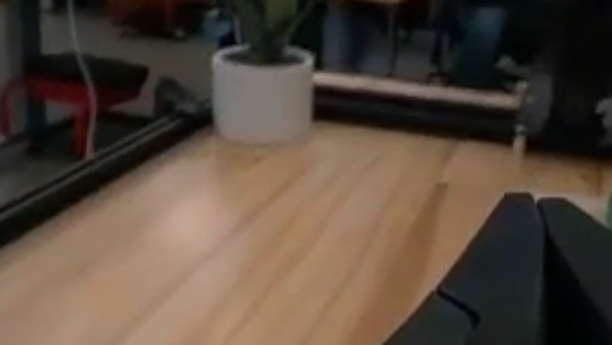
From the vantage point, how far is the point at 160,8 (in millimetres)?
4110

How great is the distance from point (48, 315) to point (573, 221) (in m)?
0.433

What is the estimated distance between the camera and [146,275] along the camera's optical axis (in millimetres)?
522

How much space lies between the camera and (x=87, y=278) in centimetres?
52.0

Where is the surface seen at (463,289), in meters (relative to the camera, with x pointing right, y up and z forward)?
(0.016, -0.012, 0.075)

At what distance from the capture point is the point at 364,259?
1.763 ft

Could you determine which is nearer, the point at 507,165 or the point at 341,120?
the point at 507,165

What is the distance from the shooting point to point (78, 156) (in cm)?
301.9

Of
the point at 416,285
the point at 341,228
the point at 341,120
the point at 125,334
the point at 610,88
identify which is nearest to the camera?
the point at 125,334

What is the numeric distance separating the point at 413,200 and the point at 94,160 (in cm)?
25.8

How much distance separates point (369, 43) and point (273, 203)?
2.162m

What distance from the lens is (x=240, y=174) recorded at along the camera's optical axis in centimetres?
67.7

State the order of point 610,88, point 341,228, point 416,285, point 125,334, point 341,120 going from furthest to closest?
point 341,120 → point 610,88 → point 341,228 → point 416,285 → point 125,334

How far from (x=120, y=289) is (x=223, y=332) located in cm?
8.3

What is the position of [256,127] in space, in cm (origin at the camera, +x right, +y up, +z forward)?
(-4.3, 4.3, 74.6)

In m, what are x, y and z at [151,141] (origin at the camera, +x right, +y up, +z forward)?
(-0.132, 0.029, 0.718)

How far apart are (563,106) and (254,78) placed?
30.1 centimetres

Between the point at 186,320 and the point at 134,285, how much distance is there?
0.054m

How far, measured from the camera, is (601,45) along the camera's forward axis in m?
0.686

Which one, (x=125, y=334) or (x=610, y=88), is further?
(x=610, y=88)

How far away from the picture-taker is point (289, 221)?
1.947ft

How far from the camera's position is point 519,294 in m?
0.073
